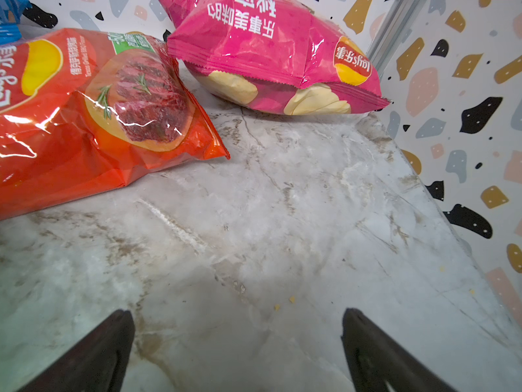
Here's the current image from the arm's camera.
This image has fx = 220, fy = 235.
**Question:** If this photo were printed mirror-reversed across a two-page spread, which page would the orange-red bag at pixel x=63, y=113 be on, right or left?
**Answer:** Right.

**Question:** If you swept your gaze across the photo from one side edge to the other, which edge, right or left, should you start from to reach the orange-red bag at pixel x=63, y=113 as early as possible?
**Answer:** Left.

